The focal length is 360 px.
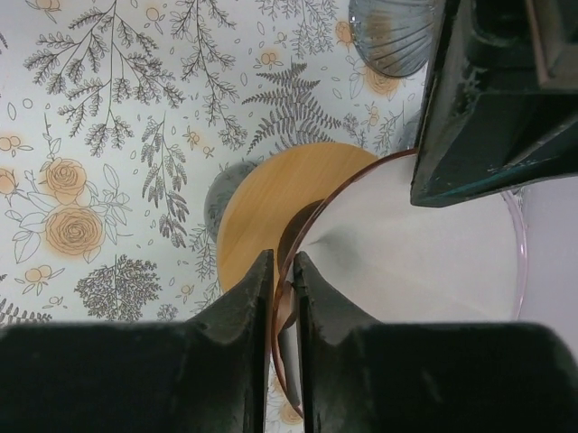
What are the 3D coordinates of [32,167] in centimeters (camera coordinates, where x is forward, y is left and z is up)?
(25.3, 18.4, 3.6)

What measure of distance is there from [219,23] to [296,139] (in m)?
0.12

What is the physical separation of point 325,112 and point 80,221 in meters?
0.23

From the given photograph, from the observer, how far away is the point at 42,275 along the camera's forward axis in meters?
0.27

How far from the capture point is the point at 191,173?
29.7 cm

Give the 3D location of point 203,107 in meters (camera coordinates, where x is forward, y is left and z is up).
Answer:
(0.292, 0.069, 0.091)

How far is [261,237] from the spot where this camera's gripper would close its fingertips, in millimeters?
33

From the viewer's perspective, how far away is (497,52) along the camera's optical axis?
5.6cm

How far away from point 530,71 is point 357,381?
5.8 centimetres

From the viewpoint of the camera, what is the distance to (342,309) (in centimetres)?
8.5

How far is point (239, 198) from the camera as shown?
0.578 ft

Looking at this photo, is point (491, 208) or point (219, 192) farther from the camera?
point (219, 192)

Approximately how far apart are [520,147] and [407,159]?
4.1cm

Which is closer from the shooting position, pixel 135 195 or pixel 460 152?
pixel 460 152

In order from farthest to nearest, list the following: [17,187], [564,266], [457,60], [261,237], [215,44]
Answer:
1. [564,266]
2. [215,44]
3. [17,187]
4. [261,237]
5. [457,60]

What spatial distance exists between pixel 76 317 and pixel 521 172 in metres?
0.31

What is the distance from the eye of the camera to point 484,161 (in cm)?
9.6

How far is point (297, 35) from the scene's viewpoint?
0.31 m

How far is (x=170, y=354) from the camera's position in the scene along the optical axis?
0.03 meters

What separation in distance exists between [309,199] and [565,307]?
1.492ft

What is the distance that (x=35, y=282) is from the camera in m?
0.27

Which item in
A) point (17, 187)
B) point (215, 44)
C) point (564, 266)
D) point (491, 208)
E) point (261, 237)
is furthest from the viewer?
point (564, 266)

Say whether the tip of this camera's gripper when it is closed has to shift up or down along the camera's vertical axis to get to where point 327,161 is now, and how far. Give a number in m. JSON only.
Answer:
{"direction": "up", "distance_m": 0.047}

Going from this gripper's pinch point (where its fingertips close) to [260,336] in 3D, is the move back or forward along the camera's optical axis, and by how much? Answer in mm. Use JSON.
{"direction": "back", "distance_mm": 83}

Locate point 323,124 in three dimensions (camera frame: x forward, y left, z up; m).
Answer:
(0.338, -0.035, 0.090)

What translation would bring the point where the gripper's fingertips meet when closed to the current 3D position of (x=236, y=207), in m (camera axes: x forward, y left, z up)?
(0.024, 0.023, 0.023)

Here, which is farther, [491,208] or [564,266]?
[564,266]
